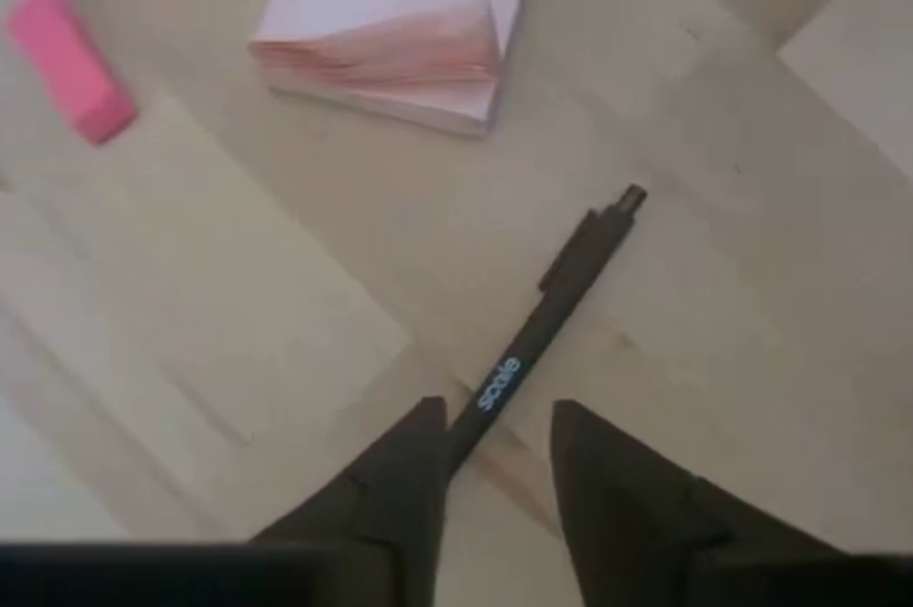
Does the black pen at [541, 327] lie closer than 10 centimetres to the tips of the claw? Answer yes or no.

Yes

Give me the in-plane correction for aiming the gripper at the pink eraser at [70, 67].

Left 13.4 centimetres and up 6.8 centimetres

